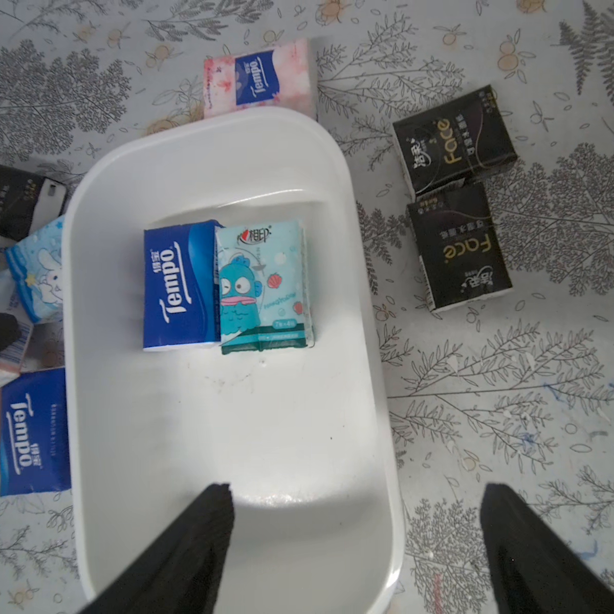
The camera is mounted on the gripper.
**The dark blue tempo packet at column 35, row 469 is fixed in place; which horizontal direction should the teal fish packet at column 264, row 301 be shifted to reach it?**
left

**in the picture, is the dark blue tempo packet at column 35, row 469 down or up relative to the teal fish packet at column 264, row 301?**
down

**Is the teal fish packet at column 264, row 301 more than 0.04 meters in width?**
yes

